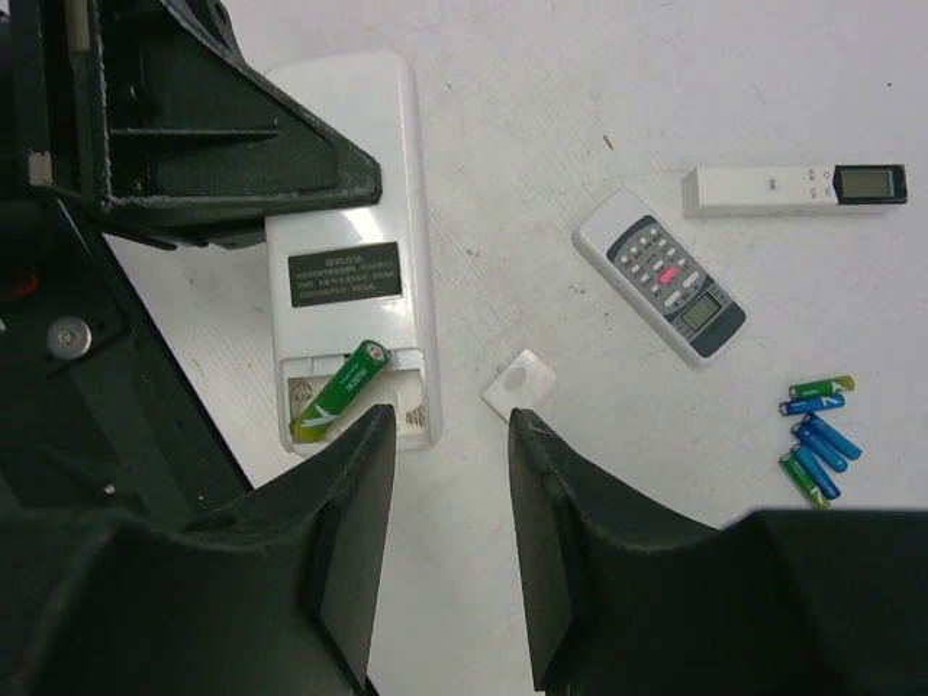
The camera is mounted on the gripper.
> Would it be incorrect to say the green battery seen at (369, 358) sits farther from the lens than the remote control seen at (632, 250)?
yes
> After flipping this image so left swaps with right, is the remote control on the left or right?
left
> If someone behind the camera can't find the remote control, should I say check to the right or left of the green battery seen at (369, 358)?
right
> To bring the camera into contact with one of the green battery seen at (369, 358) or the remote control, which needs more travel?
the remote control
